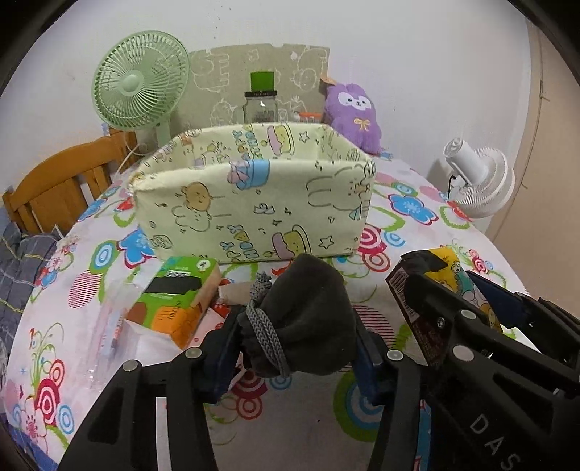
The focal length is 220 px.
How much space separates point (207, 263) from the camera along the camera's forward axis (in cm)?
15.8

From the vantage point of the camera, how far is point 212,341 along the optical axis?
81 mm

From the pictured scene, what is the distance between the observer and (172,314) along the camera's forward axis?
0.398ft

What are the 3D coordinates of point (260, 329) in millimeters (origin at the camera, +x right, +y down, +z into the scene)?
(-13, 32, 89)

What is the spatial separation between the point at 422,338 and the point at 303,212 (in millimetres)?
121

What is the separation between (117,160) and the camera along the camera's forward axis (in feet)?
1.527

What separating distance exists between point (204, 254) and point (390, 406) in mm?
176

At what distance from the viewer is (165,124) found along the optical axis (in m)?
0.385

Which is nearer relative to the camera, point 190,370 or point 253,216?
point 190,370

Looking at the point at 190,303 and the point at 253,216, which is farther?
the point at 253,216

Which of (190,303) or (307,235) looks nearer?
(190,303)

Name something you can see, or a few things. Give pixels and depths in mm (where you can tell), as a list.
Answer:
- glass jar (261, 107)
- dark grey drawstring pouch (308, 312): 94 mm
- pale yellow fabric storage box (254, 203): 158 mm
- cardboard sheet (308, 73): 450 mm
- green fan (141, 83)
- wooden chair (58, 185)

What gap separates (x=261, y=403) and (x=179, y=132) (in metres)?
0.652

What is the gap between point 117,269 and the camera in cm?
19.2

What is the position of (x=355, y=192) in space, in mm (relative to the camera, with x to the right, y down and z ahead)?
(48, -46, 162)

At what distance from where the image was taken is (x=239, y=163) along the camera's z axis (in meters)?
0.136

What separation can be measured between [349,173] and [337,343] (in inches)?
4.55

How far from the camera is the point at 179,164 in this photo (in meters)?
0.221
